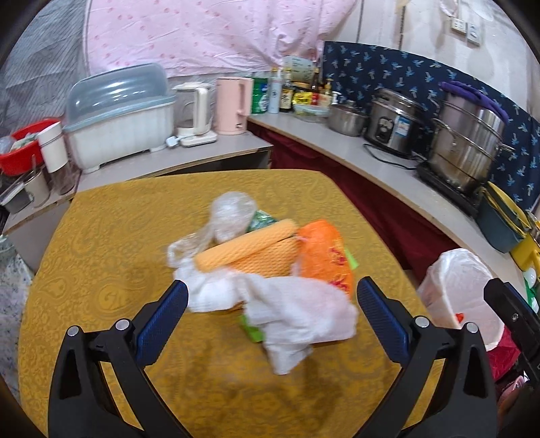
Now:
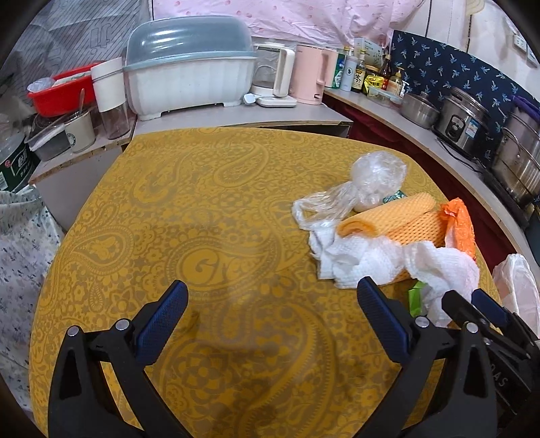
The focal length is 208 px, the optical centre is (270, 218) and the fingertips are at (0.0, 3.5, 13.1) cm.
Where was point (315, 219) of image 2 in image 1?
[182, 257]
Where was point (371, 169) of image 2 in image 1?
[217, 211]
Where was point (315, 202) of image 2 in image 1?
[186, 243]
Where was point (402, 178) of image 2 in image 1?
[249, 212]
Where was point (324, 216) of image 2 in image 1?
[187, 255]
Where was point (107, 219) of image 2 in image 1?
[57, 267]
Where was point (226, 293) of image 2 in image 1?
[120, 314]
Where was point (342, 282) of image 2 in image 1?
[192, 307]
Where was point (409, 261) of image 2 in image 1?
[242, 290]
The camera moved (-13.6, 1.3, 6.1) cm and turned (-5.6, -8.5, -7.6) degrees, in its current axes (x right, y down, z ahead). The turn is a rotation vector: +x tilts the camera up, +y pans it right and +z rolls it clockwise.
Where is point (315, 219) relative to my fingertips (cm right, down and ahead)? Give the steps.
In image 1: (182, 257)
Lens distortion: too large to triangulate
Depth by eye ≈ 22.3 cm
Right of the camera = (x − centre x) × depth ÷ focal length = (315 − 270) × 22.3 ÷ 208 = 4.8 cm
Down from the camera = (y − centre y) × depth ÷ focal length = (219 − 218) × 22.3 ÷ 208 = 0.1 cm
From the fingertips = (right, down, depth) − fingertips = (4.8, 0.1, 22.3) − (0.0, 3.5, 13.1) = (4.8, -3.4, 9.2) cm
Would closing now pinch that exact spot? no
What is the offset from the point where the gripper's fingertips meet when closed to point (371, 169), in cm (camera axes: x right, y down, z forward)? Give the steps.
In image 1: (217, 211)
Lens distortion: too large to triangulate
Depth by eye ≈ 20.6 cm
Right of the camera ≈ 11.0 cm
Down from the camera ≈ -5.4 cm
From the fingertips = (right, down, depth) − fingertips = (11.0, -5.4, 20.6) − (0.0, 3.5, 13.1) = (11.0, -8.9, 7.5) cm
Would closing now pinch that exact spot? no
